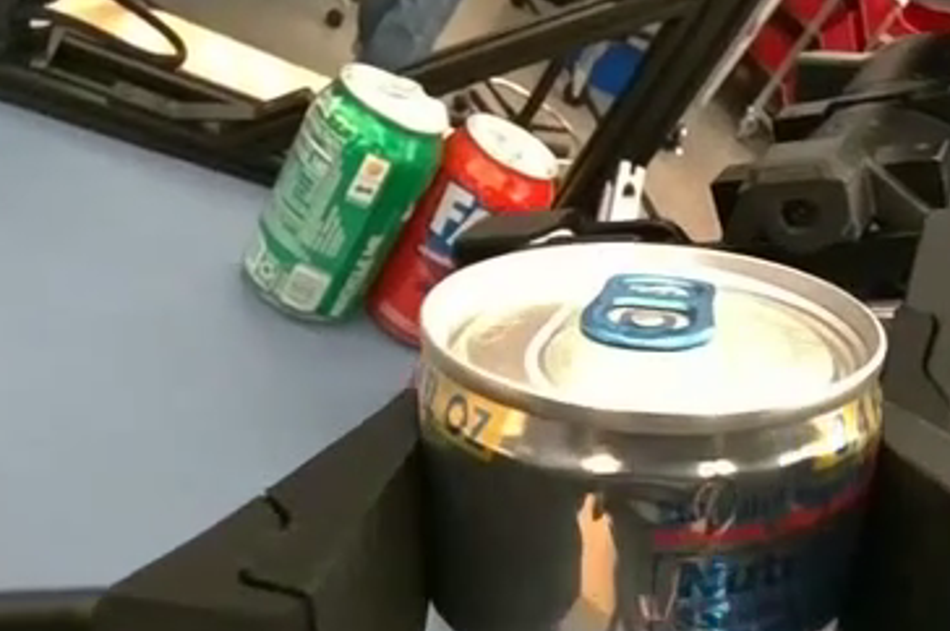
Prompt: Tell me how far the end effector's fingertips are from the can at (651, 392). Give it in centimetres. Leave out the unit.
Response: 3.2

